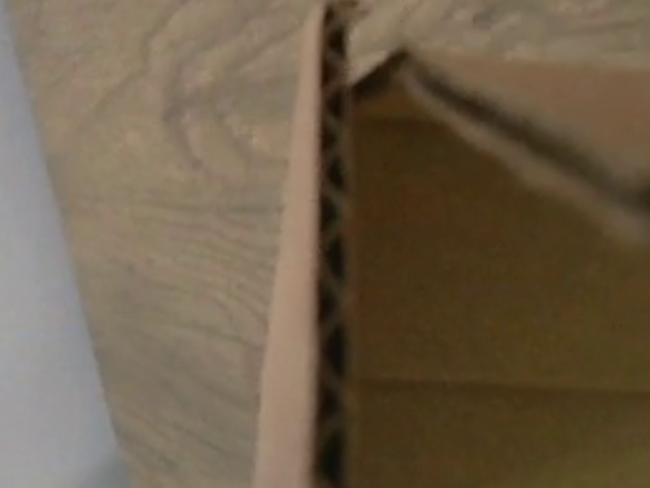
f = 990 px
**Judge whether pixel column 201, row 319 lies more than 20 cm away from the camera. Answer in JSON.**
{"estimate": true}

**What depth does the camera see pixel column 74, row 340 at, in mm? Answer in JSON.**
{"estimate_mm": 682}

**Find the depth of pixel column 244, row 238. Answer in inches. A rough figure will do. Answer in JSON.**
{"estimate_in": 15}

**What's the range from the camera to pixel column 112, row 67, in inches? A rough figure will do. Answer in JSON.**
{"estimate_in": 18}

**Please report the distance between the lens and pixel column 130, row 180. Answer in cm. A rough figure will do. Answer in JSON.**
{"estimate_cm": 48}

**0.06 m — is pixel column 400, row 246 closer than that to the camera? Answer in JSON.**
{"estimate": false}

